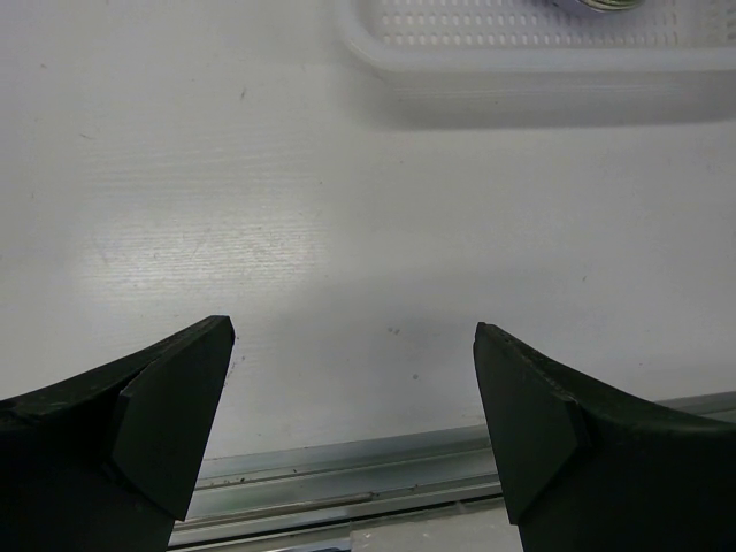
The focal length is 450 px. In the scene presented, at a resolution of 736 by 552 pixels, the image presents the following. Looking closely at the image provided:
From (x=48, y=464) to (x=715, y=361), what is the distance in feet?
1.551

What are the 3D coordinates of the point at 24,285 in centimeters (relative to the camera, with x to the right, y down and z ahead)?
(-24.4, 0.4, 31.7)

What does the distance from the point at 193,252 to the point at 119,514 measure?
26.6cm

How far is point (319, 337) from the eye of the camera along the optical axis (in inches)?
13.49

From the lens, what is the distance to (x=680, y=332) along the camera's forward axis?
380 millimetres

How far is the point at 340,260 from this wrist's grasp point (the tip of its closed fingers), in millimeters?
198

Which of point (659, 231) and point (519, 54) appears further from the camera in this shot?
point (659, 231)

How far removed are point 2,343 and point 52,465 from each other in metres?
0.326

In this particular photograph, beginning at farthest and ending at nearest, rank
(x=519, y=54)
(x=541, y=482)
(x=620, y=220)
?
(x=620, y=220)
(x=519, y=54)
(x=541, y=482)

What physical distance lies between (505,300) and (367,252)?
117 millimetres

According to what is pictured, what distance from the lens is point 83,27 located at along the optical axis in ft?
1.050

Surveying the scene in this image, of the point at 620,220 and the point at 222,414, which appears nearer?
the point at 222,414

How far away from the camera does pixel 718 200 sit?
383 millimetres

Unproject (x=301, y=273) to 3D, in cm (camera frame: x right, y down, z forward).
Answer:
(-5.0, -0.5, 34.1)

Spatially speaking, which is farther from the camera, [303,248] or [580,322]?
[580,322]

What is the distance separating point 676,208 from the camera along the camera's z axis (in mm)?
378

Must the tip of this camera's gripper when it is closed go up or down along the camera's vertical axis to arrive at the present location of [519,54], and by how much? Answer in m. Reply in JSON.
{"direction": "up", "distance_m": 0.144}

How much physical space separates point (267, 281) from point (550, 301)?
0.225 m

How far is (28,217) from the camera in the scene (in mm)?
317

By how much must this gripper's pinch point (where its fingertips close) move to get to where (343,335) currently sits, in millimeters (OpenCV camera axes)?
(-13, 25, 195)

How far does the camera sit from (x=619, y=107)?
371mm

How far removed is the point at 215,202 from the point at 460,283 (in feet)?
0.642

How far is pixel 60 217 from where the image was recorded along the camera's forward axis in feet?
1.048

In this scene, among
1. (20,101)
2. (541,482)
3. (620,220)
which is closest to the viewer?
(541,482)

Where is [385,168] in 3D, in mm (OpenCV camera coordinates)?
(14, -86, 348)

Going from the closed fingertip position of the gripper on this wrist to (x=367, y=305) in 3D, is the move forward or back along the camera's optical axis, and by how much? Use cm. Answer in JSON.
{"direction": "forward", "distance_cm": 19.7}

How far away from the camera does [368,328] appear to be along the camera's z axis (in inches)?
13.67
